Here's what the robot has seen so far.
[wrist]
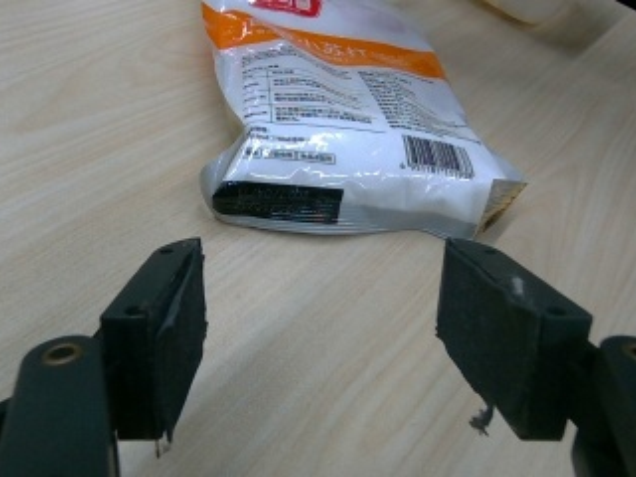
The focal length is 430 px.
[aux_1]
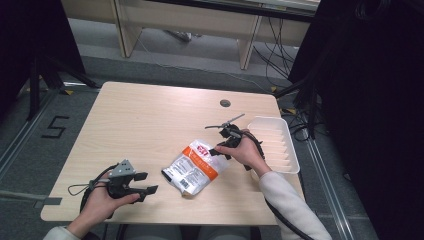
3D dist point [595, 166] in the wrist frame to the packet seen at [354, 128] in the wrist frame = 6.7 inches
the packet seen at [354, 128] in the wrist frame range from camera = 6.9 inches
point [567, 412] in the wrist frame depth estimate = 2.9 inches
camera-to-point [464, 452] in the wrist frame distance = 5.5 inches
